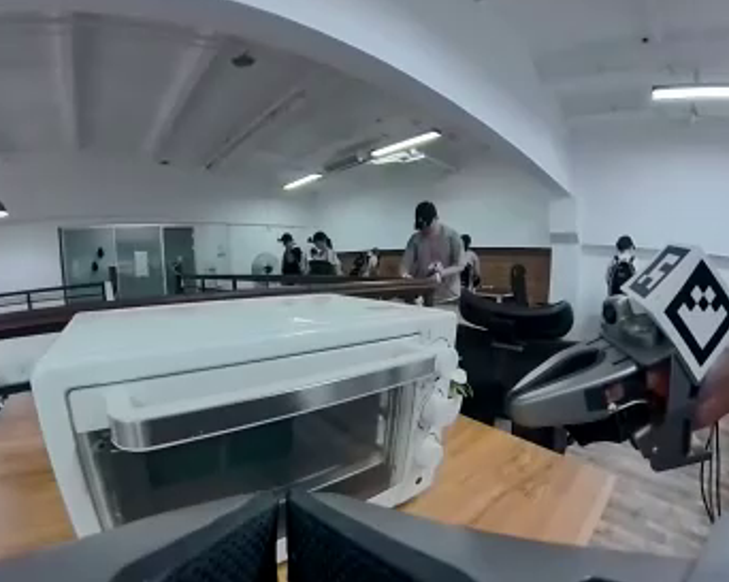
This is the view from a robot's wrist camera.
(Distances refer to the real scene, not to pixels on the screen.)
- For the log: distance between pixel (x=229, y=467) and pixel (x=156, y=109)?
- 492.3 centimetres.
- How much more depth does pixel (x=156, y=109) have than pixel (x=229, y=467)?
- 324.4 centimetres.
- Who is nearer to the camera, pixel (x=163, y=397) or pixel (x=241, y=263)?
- Pixel (x=163, y=397).
